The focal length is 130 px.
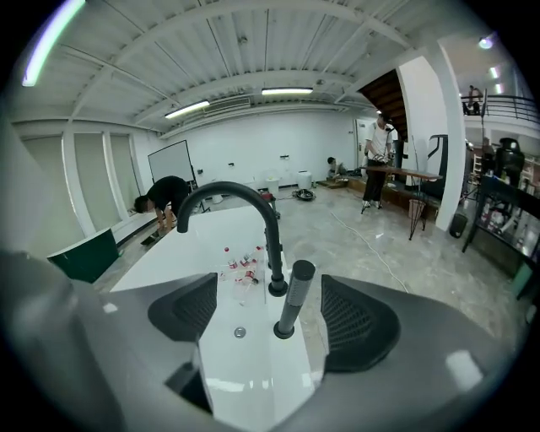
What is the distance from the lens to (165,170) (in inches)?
99.47

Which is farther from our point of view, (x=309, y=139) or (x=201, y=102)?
(x=309, y=139)

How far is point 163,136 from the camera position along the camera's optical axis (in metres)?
3.25

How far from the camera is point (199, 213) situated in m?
3.11

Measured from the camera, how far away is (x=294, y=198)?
318.8cm

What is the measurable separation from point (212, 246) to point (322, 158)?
4672 mm

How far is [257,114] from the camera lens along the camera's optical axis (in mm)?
3621

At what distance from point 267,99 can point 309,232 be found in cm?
420.3

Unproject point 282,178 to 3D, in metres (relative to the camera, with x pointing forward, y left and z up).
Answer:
(4.482, -0.544, 1.231)

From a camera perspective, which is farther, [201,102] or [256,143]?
[256,143]

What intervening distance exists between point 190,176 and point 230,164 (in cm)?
188.7

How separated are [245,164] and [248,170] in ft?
0.86

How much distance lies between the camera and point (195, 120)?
325.9 cm

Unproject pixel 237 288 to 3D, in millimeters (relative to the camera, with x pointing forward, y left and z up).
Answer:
(798, 205, -531)

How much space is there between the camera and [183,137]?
3.70 m

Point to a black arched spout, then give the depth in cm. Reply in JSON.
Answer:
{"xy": [269, 218], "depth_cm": 23.1}

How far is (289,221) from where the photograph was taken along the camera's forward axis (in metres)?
2.04

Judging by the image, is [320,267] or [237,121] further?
[237,121]
